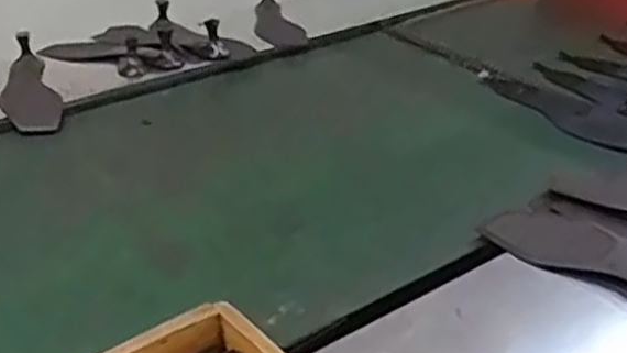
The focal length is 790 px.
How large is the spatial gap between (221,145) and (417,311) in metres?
0.417

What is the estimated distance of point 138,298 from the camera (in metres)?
0.744

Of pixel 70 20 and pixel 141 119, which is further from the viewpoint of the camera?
pixel 70 20

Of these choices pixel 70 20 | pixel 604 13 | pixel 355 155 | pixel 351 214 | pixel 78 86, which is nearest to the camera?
pixel 351 214

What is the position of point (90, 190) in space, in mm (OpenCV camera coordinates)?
(-254, 16, 894)

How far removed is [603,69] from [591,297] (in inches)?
23.14

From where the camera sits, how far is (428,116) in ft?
3.479

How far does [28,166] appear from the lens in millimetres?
928

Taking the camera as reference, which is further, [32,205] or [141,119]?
[141,119]

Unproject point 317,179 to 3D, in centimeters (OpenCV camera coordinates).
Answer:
(0.4, 0.4, 93.5)

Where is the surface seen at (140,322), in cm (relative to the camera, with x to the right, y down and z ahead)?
(-15.8, 13.3, 71.7)

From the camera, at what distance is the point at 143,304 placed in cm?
73.8

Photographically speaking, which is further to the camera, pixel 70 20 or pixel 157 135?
pixel 70 20

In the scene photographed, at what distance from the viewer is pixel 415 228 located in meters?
0.852

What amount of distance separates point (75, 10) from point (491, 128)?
1.365m

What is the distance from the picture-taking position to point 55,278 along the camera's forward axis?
75.4cm

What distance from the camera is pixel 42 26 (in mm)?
2002

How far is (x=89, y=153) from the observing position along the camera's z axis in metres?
0.962

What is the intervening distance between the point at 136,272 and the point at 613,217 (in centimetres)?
47.3

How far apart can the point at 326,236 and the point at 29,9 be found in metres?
1.397

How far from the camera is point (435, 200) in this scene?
89.2 centimetres

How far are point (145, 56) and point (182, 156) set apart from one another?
24.5cm

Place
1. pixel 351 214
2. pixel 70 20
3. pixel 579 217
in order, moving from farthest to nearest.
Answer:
pixel 70 20 → pixel 351 214 → pixel 579 217
